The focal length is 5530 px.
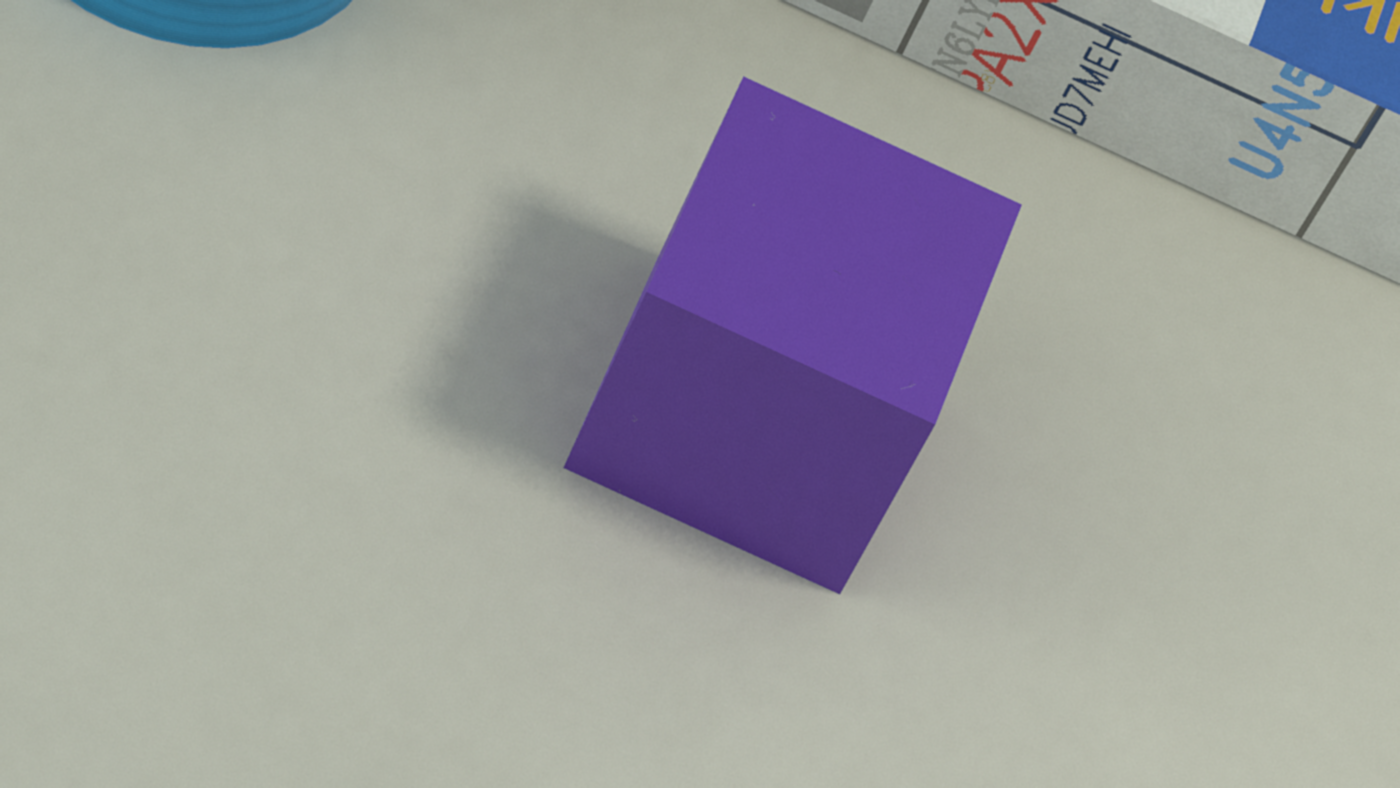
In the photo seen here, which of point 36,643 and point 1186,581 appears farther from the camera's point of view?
point 1186,581

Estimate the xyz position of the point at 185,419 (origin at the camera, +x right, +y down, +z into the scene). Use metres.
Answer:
(-0.080, 0.004, 0.857)

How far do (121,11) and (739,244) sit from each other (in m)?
0.118

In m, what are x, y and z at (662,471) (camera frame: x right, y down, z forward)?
(-0.006, 0.012, 0.865)

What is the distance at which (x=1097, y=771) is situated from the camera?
2.848 feet

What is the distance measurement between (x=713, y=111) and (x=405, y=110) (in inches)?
2.12

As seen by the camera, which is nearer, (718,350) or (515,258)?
(718,350)

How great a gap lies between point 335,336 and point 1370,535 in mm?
175

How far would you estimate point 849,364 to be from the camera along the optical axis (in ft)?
2.749

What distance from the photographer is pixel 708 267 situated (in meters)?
0.841

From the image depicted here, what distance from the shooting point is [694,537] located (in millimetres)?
872

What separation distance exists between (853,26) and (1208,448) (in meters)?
0.096

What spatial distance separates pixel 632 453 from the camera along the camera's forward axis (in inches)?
34.02

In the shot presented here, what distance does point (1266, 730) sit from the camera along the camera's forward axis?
2.894 ft

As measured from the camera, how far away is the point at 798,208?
0.853 m

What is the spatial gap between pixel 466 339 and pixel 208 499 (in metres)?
0.056

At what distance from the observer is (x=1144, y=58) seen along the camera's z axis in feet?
3.032

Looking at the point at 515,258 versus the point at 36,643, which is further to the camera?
the point at 515,258

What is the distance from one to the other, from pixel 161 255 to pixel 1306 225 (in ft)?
0.657

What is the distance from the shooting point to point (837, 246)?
851 mm

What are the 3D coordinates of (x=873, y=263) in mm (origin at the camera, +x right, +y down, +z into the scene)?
(27, -20, 851)
